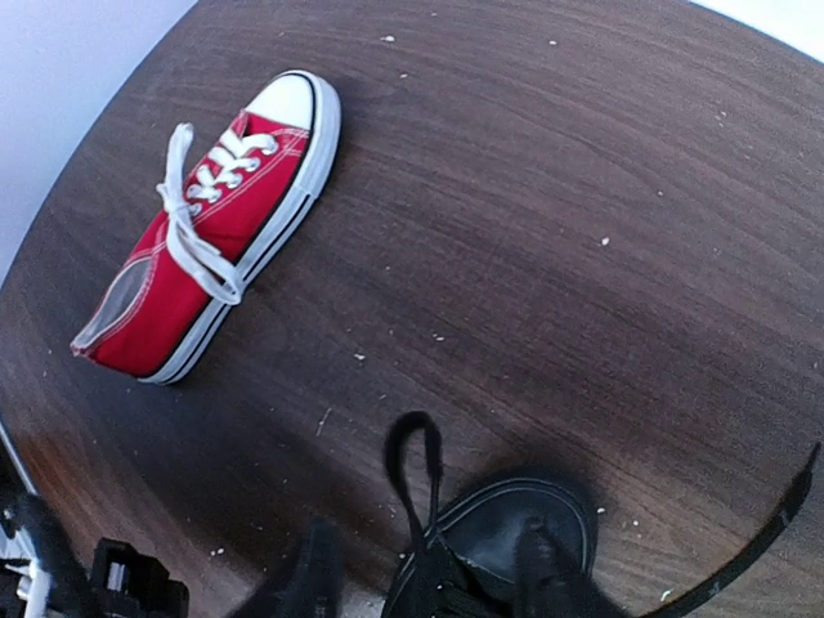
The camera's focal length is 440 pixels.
Which direction, left or right, is a sideways-moving arm going if it passes over the black shoe @ (x=482, y=518) before the red shoe @ (x=229, y=215)?
Left
To push the black shoe @ (x=482, y=518) toward the red shoe @ (x=229, y=215), which side of the black shoe @ (x=482, y=518) does my hand go on, left or right, from the camera's view?
Right
Would the red shoe @ (x=229, y=215) have a smaller row number than the black shoe @ (x=482, y=518) in an image array where row 0 is the top?
Yes
